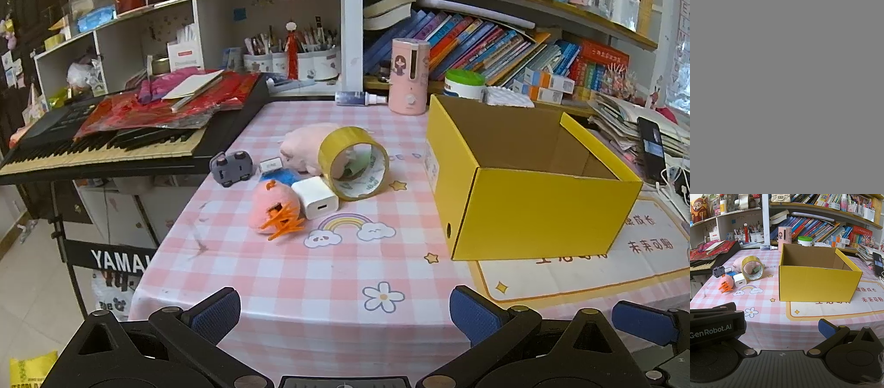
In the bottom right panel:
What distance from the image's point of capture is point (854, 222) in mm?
747

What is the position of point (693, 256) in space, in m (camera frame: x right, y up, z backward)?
(-0.670, 0.259, -0.561)

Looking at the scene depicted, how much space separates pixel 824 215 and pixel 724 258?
0.783 metres

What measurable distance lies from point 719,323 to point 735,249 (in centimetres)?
76.5

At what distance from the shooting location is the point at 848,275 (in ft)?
0.909

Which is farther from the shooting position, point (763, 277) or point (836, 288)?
point (763, 277)

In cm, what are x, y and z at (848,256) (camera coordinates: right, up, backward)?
(46.5, 26.1, -72.6)

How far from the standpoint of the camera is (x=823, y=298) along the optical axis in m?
0.333

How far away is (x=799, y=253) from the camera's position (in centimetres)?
45.6

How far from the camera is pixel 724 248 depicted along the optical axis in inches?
24.12

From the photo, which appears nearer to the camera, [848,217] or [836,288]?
[836,288]

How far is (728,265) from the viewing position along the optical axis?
1.783 ft

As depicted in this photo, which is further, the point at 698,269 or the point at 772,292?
the point at 698,269

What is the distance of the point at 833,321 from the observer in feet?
0.935

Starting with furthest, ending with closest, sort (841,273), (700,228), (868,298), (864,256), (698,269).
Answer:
(700,228)
(864,256)
(698,269)
(868,298)
(841,273)

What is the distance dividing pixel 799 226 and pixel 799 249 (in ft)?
1.324

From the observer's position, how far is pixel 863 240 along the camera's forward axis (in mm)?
690

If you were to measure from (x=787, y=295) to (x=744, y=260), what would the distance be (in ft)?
0.697

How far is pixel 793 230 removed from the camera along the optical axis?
0.733 m

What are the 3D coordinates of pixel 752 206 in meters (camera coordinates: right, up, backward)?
(-0.240, 0.626, -0.617)

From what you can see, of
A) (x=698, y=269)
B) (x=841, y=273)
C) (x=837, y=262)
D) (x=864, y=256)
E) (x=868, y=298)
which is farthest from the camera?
(x=864, y=256)

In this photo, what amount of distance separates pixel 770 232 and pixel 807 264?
1.554 feet

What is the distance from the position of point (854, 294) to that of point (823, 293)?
0.164 m
